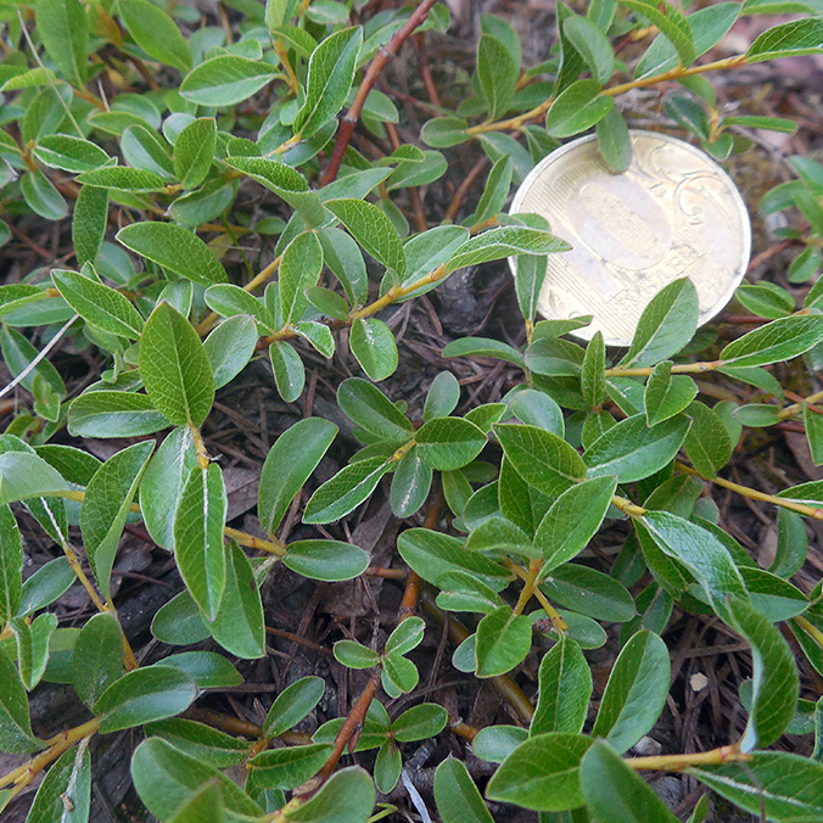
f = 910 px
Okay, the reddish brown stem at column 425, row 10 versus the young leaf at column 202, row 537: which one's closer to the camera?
The young leaf is the nearer one.
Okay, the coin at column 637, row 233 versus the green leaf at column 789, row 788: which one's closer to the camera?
The green leaf is the nearer one.
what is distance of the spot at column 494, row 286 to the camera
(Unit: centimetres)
It's 10.4 centimetres away.
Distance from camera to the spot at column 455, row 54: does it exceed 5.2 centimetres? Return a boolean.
true
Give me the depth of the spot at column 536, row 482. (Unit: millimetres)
Estimated at 75 millimetres.
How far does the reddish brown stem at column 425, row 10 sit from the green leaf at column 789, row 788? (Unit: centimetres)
Looks like 7.5 centimetres.
